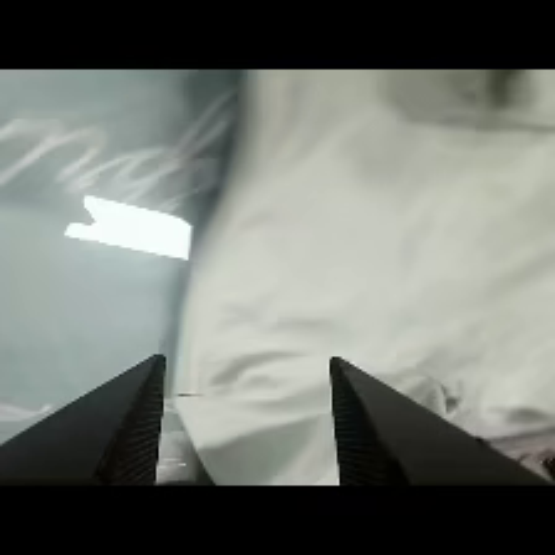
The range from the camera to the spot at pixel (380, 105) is 8 inches.
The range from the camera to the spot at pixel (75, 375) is 8 inches.
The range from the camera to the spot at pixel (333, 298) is 10 inches.
